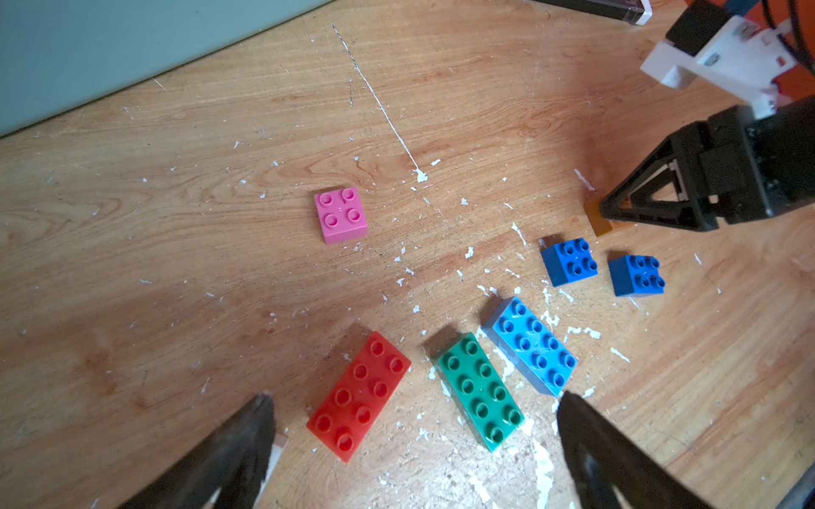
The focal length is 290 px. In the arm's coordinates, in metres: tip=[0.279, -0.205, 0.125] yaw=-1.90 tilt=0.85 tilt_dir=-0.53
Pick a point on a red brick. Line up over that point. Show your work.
Red brick: pixel (359, 397)
Going straight down, the gripper lands at: (380, 387)
Offset right in the image ≈ -0.012 m
Offset up in the image ≈ -0.005 m
Image right, in the arm's axes = (cos(yaw), sin(yaw)) = (cos(-1.90), sin(-1.90)) = (-0.323, -0.946)
Image up, in the arm's axes = (-sin(yaw), cos(yaw)) = (0.946, -0.323)
Move = offset right · image right + offset up · image up = -0.012 · (-0.323, -0.946) + (-0.005) · (0.946, -0.323) = (-0.001, 0.013) m
Goal = tip + move = (0.279, -0.205) + (-0.001, 0.013) = (0.278, -0.192) m
Distance to move = √((-0.001)² + 0.013²) = 0.013 m
Lined up before moving (within 0.02 m)? 0.013 < 0.02, so yes
